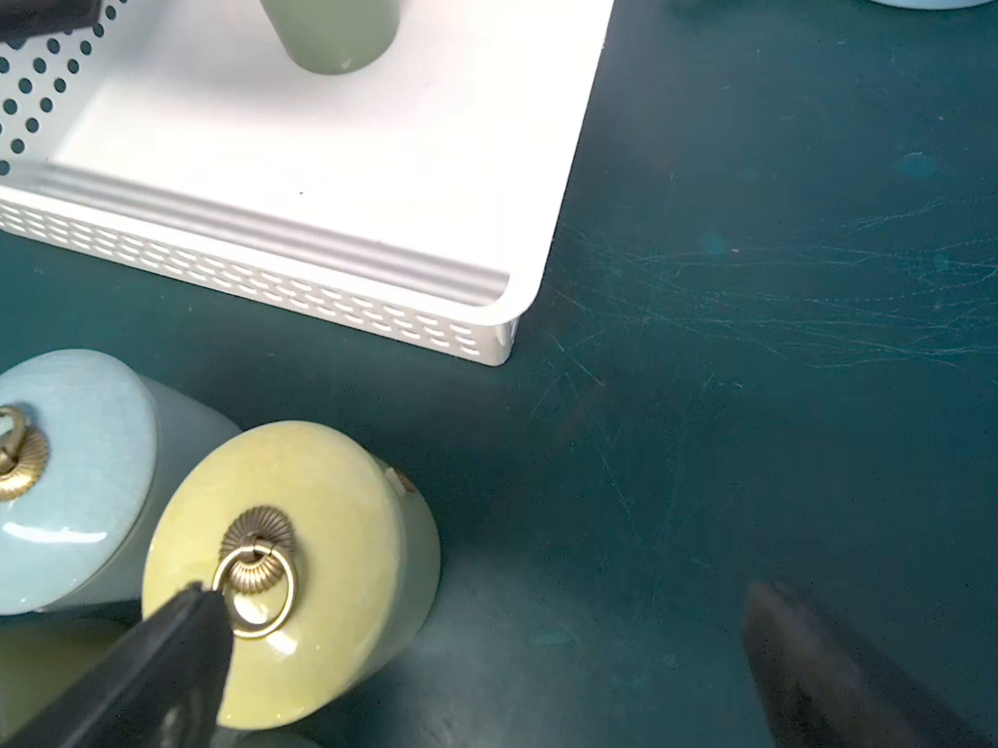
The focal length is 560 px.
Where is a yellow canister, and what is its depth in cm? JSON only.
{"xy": [296, 524], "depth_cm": 17.0}
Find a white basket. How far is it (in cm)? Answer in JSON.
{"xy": [357, 198], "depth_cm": 32.8}
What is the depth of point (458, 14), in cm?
37.8
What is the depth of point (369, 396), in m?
0.282
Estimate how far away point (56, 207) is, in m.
0.253
